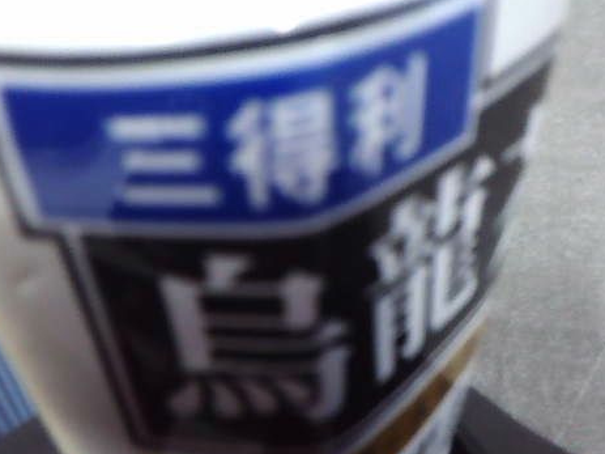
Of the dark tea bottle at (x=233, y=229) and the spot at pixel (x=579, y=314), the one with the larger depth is the spot at pixel (x=579, y=314).
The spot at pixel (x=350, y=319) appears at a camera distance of 5.3 centimetres.
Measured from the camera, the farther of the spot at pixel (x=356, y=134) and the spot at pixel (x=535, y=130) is the spot at pixel (x=535, y=130).
